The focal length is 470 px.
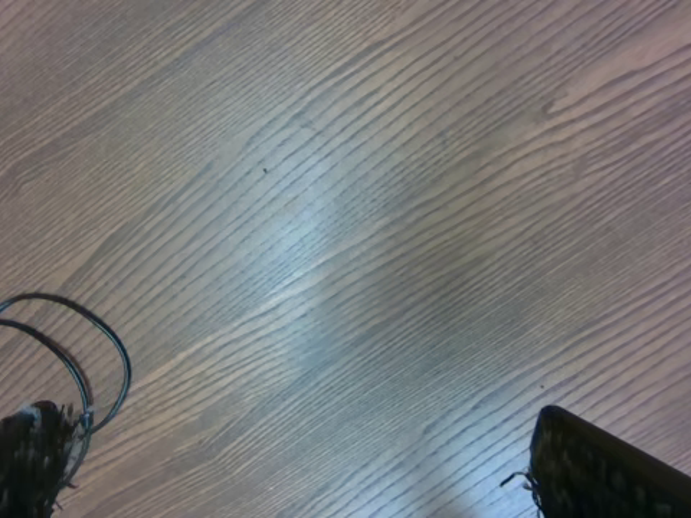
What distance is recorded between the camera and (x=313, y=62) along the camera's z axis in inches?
15.00

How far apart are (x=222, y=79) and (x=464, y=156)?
209 mm

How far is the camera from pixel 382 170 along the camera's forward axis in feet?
1.27

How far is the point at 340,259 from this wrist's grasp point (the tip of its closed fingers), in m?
0.30

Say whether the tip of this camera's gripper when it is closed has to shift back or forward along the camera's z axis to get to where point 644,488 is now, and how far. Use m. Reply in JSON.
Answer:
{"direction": "back", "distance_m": 0.025}

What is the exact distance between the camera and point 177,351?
0.40 m

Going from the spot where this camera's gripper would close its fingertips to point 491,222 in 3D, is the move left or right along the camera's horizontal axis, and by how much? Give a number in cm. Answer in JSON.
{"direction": "right", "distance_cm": 12.5}

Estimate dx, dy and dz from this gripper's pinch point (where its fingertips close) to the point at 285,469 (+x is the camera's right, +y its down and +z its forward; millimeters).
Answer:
(-44, 149, 308)

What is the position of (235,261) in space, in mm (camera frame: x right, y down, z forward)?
(-94, 2, 391)

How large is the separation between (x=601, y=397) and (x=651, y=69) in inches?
10.33

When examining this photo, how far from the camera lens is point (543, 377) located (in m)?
0.40

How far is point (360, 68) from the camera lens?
1.250ft

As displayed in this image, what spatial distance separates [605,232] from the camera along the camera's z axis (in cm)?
38.8

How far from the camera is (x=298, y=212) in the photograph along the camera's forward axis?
1.274ft

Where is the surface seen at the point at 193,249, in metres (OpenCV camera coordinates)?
(-0.130, -0.008, 0.391)

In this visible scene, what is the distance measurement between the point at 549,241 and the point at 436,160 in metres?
0.11

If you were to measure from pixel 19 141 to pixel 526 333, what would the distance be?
46.4cm

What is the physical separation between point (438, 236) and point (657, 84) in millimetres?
204

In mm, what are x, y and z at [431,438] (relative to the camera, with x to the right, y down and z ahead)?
(71, 151, 399)

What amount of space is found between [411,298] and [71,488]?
0.35 meters

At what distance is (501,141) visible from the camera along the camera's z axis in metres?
0.38

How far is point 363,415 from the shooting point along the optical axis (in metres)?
0.40
